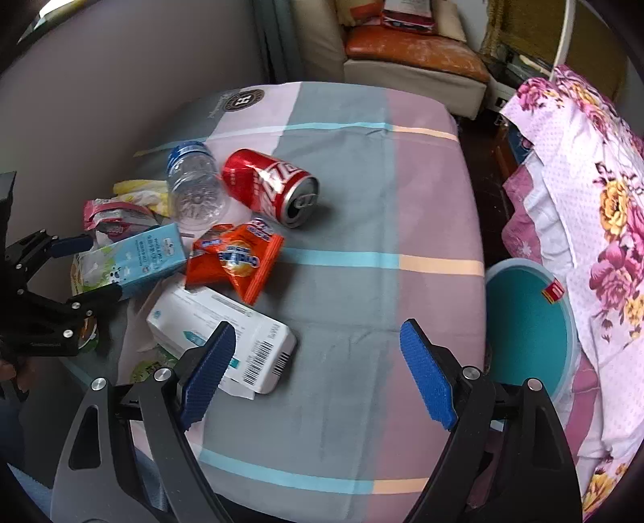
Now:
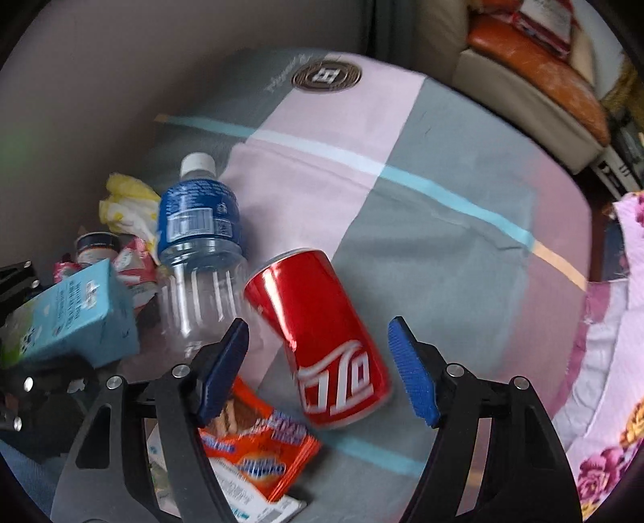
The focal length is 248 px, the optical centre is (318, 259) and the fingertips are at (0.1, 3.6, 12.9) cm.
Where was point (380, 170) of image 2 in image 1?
[284, 128]
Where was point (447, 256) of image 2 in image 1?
[332, 145]
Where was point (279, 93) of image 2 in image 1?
[217, 117]
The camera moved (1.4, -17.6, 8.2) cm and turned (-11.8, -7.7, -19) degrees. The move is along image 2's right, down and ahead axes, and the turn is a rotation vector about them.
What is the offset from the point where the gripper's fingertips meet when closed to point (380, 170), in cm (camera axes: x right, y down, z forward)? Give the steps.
In image 1: (284, 128)
Lens distortion: too large to triangulate
Depth ≈ 19.0 cm
Right of the camera ≈ 5.1 cm
Down from the camera ≈ -7.4 cm
From the fingertips = (right, down, depth) - fingertips = (5.1, -7.4, 19.0) - (0.1, 3.6, 12.9) = (5.0, -11.0, 6.1) cm
Between the fingers? no
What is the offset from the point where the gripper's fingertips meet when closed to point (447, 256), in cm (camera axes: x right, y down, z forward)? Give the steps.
In image 1: (332, 145)
Lens distortion: too large to triangulate
Depth ≈ 16.5 cm
Right of the camera ≈ 9.5 cm
Down from the camera ≈ -0.3 cm
From the fingertips = (right, down, depth) - fingertips = (9.5, -0.3, 16.5) - (0.1, 3.6, 12.9) = (9.4, -3.9, 3.6) cm
Between the fingers? no
